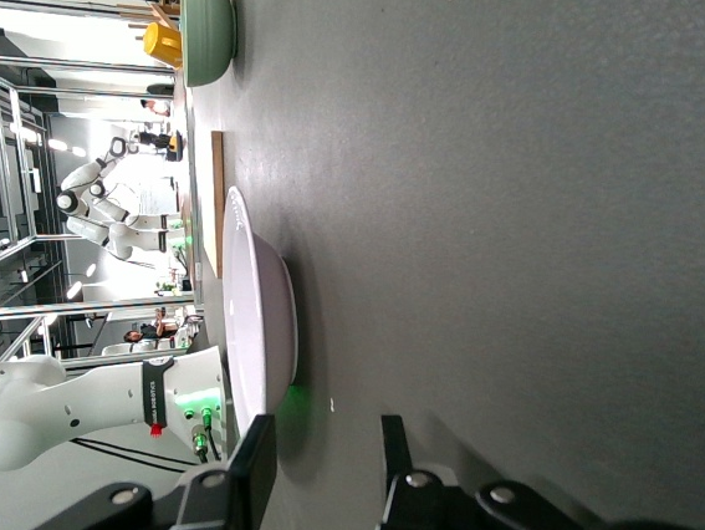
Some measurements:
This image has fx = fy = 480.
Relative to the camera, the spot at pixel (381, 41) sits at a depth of 19.5 centimeters.
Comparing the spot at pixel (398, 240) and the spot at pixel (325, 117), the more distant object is the spot at pixel (325, 117).
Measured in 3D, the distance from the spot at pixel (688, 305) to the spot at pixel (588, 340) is 2.4 centimeters.
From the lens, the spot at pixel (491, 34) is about 13.1 centimeters away.
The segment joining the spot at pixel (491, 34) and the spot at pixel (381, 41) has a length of 7.4 centimeters.
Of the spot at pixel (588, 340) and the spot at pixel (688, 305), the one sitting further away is the spot at pixel (588, 340).
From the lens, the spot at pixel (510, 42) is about 12.4 centimeters away.
